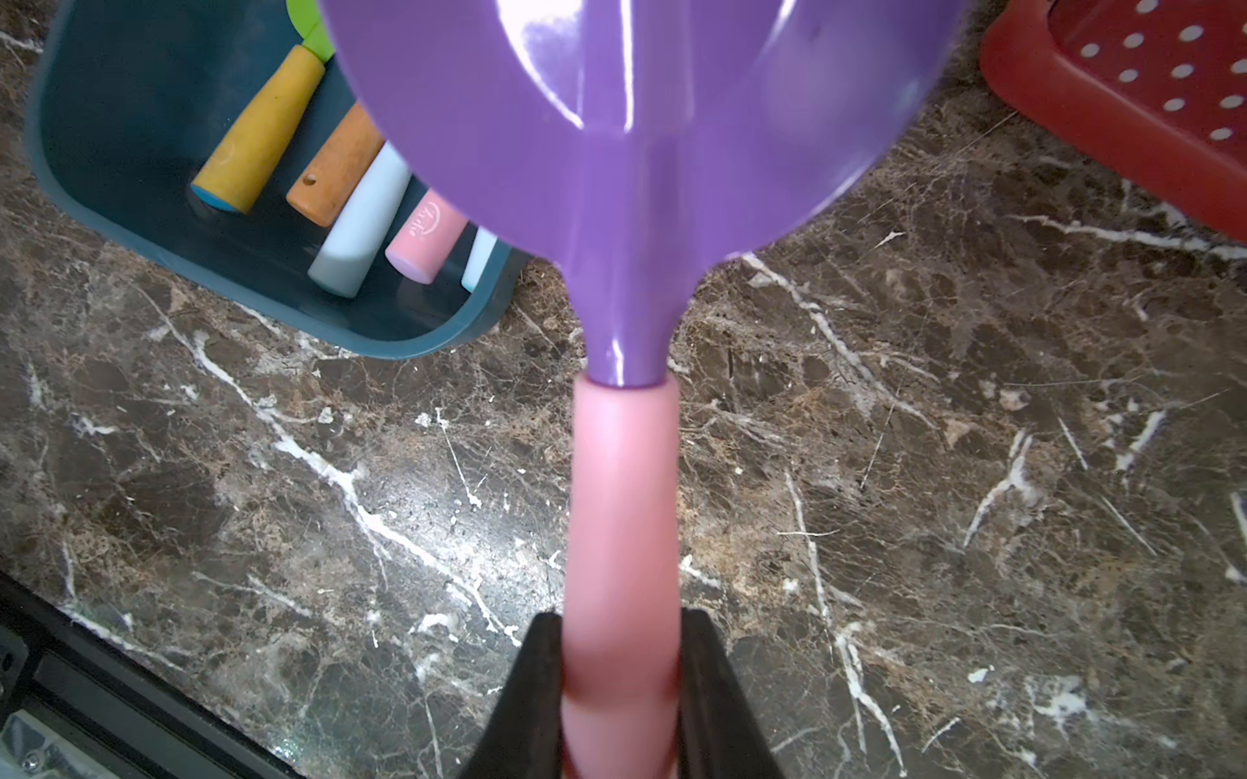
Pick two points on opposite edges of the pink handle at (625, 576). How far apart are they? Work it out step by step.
Physical size ≈ 1.9 cm
Edges: (566, 576), (678, 577)
Size in the image = √((678 − 566)² + (577 − 576)²) = 112 px
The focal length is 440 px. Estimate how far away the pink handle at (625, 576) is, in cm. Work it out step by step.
Depth = focal length × physical size / size in the image = 440 × 1.9 / 112 = 7.5 cm
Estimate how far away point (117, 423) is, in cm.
28.3
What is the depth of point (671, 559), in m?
0.07
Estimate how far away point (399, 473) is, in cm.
27.1
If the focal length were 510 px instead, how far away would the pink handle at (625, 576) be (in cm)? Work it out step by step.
Depth = focal length × physical size / size in the image = 510 × 1.9 / 112 = 8.7 cm
